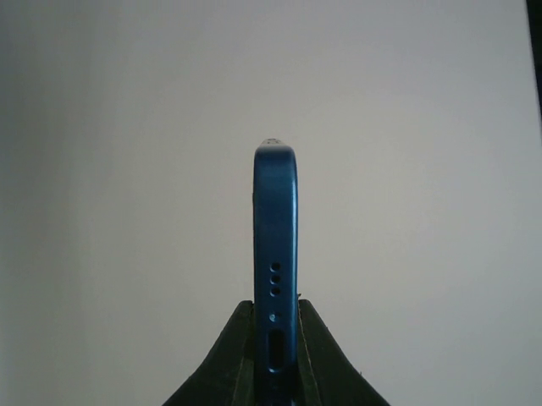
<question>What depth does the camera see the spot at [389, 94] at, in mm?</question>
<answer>507 mm</answer>
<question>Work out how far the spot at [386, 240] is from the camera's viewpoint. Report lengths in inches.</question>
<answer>20.0 in</answer>
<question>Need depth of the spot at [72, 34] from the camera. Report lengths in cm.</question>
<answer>50.9 cm</answer>
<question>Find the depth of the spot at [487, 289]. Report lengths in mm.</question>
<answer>521 mm</answer>
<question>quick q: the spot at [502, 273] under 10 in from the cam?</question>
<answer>no</answer>
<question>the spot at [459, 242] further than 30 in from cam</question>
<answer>no</answer>
